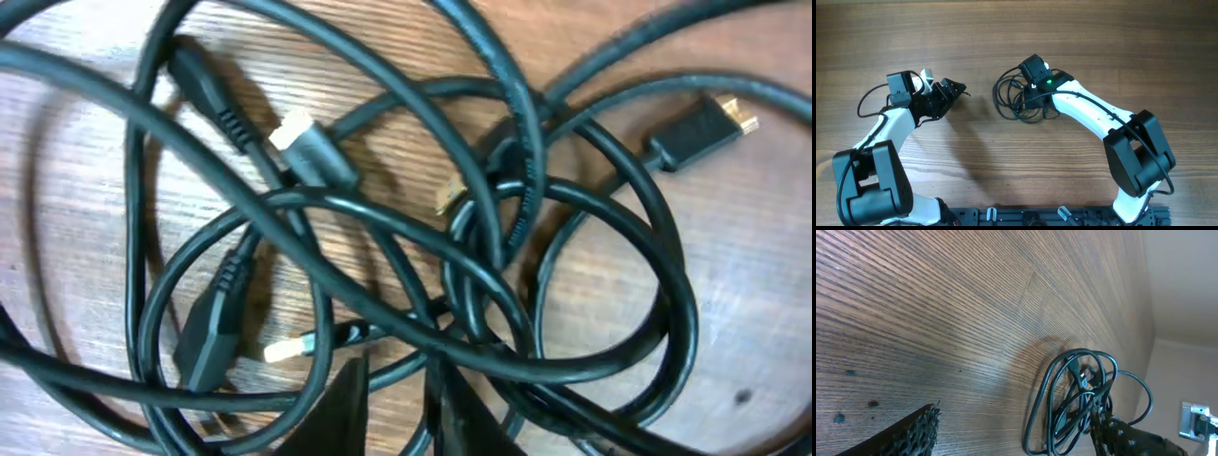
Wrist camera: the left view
Input: Horizontal alignment with the silver plug at pixel (294, 131) requires moving which way, left or right?
Output: left
Input: Left or right: where is the gold plug at pixel (738, 115) relative to the jaws?
Output: right
Input: What vertical correction in the tool frame aligns the tool tip with the gold plug at pixel (738, 115) in centimeters?
Output: up: 5.0 cm
Input: Which way, up or down in the wrist camera picture, should the jaws move so they point straight at the silver plug at pixel (294, 131)?
Output: up
